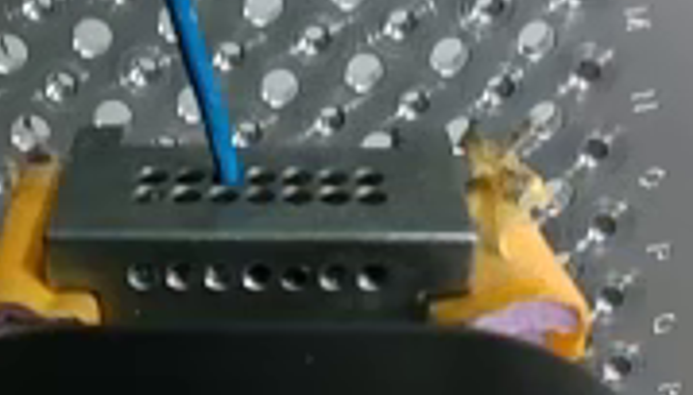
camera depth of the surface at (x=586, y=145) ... 0.284 meters
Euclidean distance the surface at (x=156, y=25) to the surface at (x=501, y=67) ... 0.081 meters
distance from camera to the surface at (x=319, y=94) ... 0.273 meters
